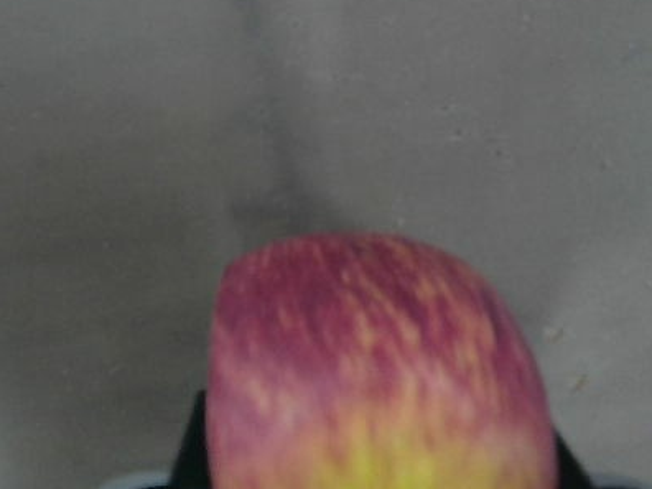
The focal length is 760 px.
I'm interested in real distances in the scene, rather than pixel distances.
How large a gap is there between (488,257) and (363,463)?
2.65 inches

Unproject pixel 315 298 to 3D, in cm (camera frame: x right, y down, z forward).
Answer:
(-0.2, 0.8, 11.7)

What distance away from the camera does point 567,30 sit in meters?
0.147

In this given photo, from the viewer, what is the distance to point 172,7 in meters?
0.142

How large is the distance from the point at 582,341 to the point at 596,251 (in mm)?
21

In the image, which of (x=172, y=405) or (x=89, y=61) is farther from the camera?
(x=172, y=405)

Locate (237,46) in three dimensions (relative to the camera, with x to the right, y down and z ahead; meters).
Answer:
(-0.017, -0.038, 0.145)

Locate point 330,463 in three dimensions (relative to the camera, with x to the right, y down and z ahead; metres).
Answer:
(0.000, 0.030, 0.107)

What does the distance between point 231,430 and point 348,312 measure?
0.079ft

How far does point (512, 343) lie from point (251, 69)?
7.0 centimetres

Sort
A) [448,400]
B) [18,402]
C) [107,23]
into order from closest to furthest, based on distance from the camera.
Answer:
[448,400], [107,23], [18,402]

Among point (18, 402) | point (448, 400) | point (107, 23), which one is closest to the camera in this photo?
point (448, 400)

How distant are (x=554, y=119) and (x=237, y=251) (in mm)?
69

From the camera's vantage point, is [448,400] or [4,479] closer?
[448,400]

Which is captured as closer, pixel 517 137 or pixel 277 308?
pixel 277 308

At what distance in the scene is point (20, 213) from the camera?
0.507 ft

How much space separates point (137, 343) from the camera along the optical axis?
0.165 m

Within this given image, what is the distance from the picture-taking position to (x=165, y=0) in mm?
142

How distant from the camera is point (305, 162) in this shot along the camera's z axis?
153 millimetres

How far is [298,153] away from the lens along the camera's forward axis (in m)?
0.153

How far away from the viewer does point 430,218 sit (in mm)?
158

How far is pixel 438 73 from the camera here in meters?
0.148

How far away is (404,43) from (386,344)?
0.064 m
